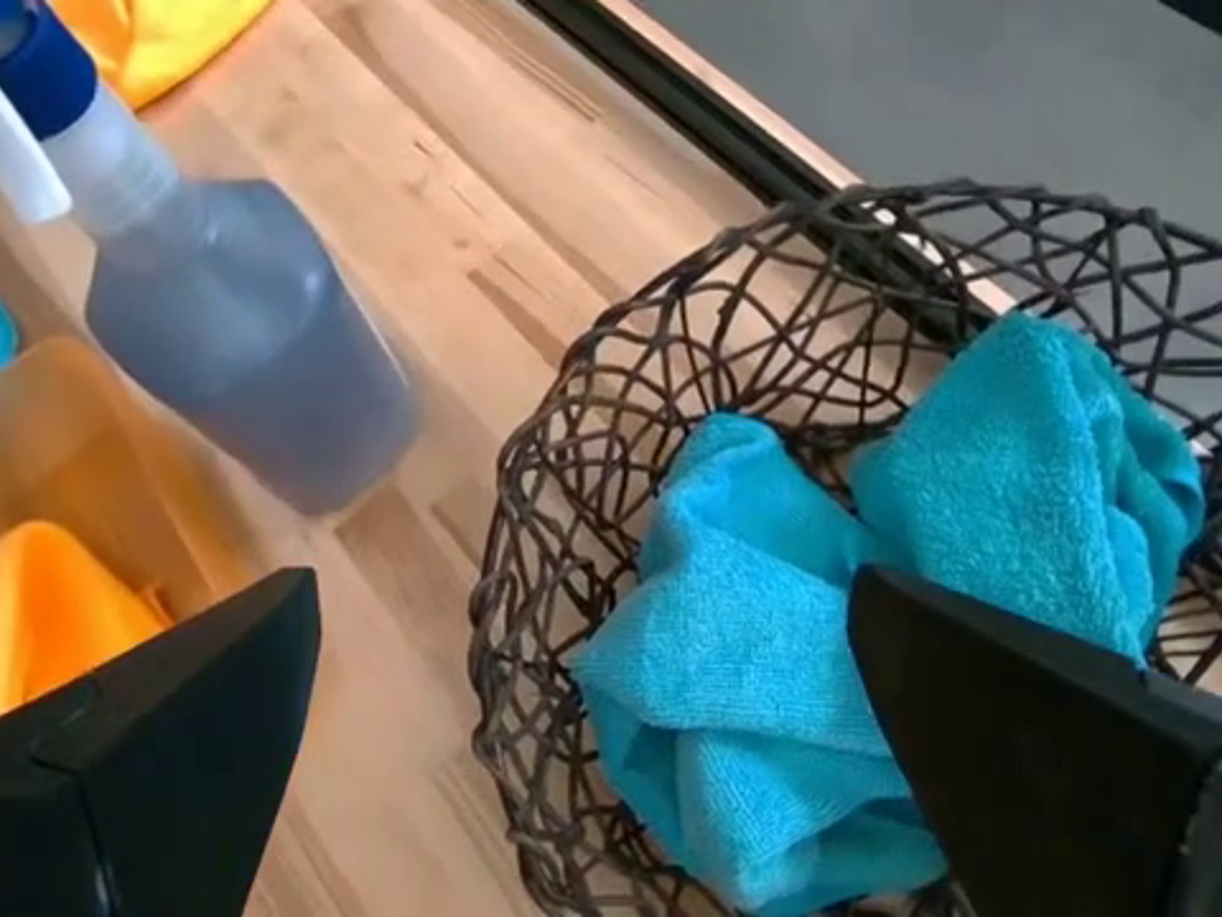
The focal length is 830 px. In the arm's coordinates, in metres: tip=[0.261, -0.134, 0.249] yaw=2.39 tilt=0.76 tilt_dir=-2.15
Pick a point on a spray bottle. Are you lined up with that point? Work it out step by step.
Spray bottle: pixel (227, 319)
Where the gripper would land if lowered vertically: (636, 717)
Gap right in the image ≈ -0.134 m
Gap up in the image ≈ 0.132 m
Image right, in the arm's axes = (cos(yaw), sin(yaw)) = (cos(2.39), sin(2.39)) = (-0.731, 0.683)
Image up, in the arm's axes = (-sin(yaw), cos(yaw)) = (-0.683, -0.731)
Move = gap right × image right + gap up × image up = -0.134 × (-0.731, 0.683) + 0.132 × (-0.683, -0.731) = (0.008, -0.188) m
New position = tip + move = (0.261, -0.134) + (0.008, -0.188) = (0.269, -0.322) m
Length of the move = √(0.008² + (-0.188)²) = 0.188 m
Lined up (within 0.02 m)? 0.188 ≥ 0.02, so no
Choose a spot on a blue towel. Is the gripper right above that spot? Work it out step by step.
Blue towel: pixel (1029, 485)
Where the gripper would land if lowered vertically: (636, 717)
Gap right in the image ≈ 0.128 m
Gap up in the image ≈ 0.069 m
Image right, in the arm's axes = (cos(yaw), sin(yaw)) = (cos(2.39), sin(2.39)) = (-0.731, 0.683)
Image up, in the arm's axes = (-sin(yaw), cos(yaw)) = (-0.683, -0.731)
Move = gap right × image right + gap up × image up = 0.128 × (-0.731, 0.683) + 0.069 × (-0.683, -0.731) = (-0.141, 0.037) m
New position = tip + move = (0.261, -0.134) + (-0.141, 0.037) = (0.120, -0.097) m
Length of the move = √((-0.141)² + 0.037²) = 0.146 m
Lined up (within 0.02 m)? 0.146 ≥ 0.02, so no
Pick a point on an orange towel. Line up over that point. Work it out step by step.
Orange towel: pixel (19, 615)
Where the gripper would land if lowered vertically: (636, 717)
Gap right in the image ≈ -0.264 m
Gap up in the image ≈ 0.049 m
Image right, in the arm's axes = (cos(yaw), sin(yaw)) = (cos(2.39), sin(2.39)) = (-0.731, 0.683)
Image up, in the arm's axes = (-sin(yaw), cos(yaw)) = (-0.683, -0.731)
Move = gap right × image right + gap up × image up = -0.264 × (-0.731, 0.683) + 0.049 × (-0.683, -0.731) = (0.160, -0.216) m
New position = tip + move = (0.261, -0.134) + (0.160, -0.216) = (0.421, -0.350) m
Length of the move = √(0.160² + (-0.216)²) = 0.269 m
Lined up before the move (within 0.02 m)? 0.269 ≥ 0.02, so no
